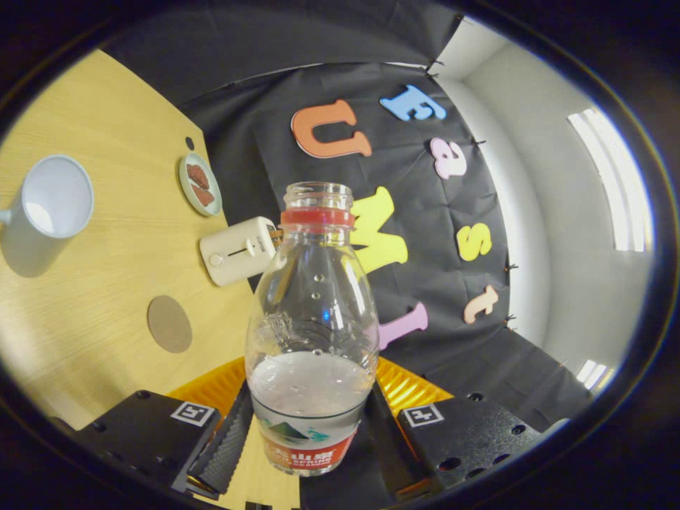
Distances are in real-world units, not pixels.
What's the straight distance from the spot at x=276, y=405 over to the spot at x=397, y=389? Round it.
About 2 inches

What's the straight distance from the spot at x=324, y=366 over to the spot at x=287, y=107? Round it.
About 41 inches

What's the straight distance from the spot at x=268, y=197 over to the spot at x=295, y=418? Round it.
About 32 inches

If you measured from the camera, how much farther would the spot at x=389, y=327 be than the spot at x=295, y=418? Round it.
About 35 inches

